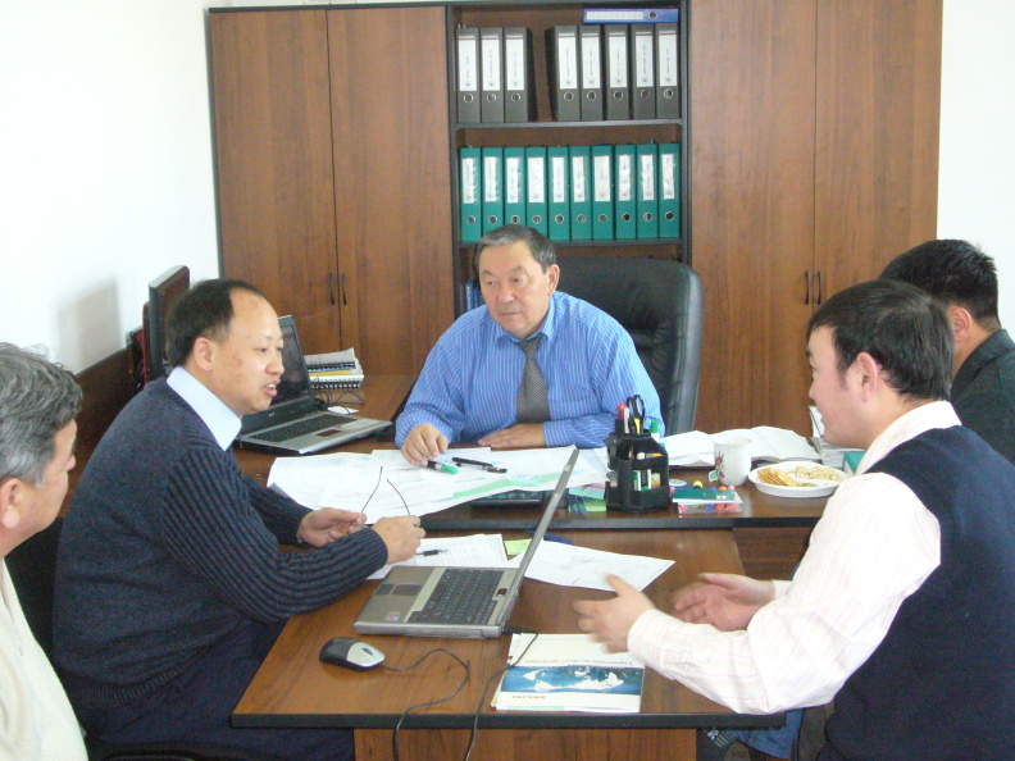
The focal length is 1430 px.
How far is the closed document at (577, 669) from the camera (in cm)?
222.0
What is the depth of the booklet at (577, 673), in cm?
222.0
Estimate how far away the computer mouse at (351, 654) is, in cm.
228.5
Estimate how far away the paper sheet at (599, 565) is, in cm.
274.1
